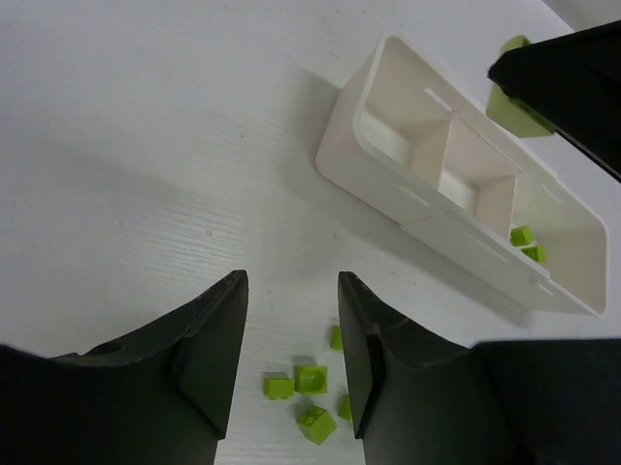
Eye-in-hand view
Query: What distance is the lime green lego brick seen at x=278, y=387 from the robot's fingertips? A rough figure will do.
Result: 103 mm
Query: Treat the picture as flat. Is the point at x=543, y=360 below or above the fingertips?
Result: below
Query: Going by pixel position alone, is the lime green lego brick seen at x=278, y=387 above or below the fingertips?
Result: below
